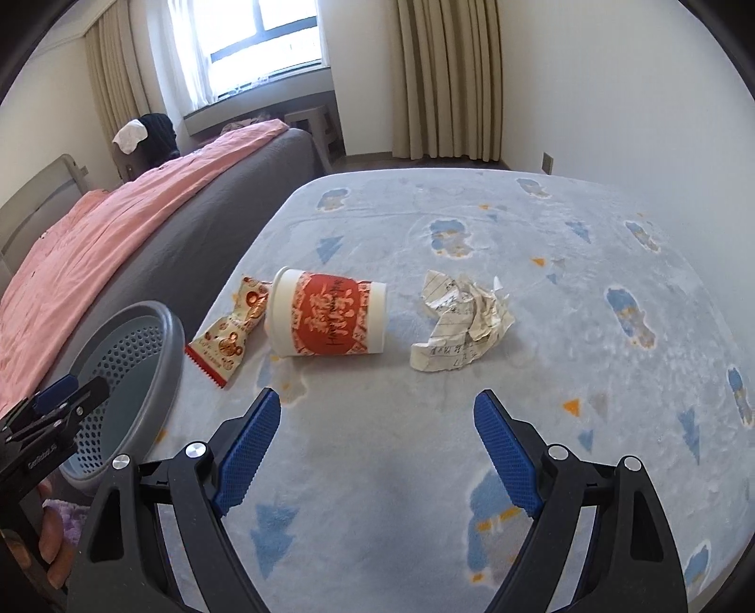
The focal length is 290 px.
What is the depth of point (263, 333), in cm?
25.8
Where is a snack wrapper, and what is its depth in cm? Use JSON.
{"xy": [216, 350], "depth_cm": 22.3}
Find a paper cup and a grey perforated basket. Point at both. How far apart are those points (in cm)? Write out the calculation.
Paper cup: pixel (315, 313), depth ≈ 19.2 cm
Grey perforated basket: pixel (137, 350), depth ≈ 33.0 cm
Difference in the image plane ≈ 33.4 cm
Depth difference = 33.0 - 19.2 = 13.8 cm
Distance = √(difference in the image plane² + depth difference²) = √(33.4² + 13.8²) = 36.1 cm
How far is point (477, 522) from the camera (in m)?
0.134
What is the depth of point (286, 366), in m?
0.230
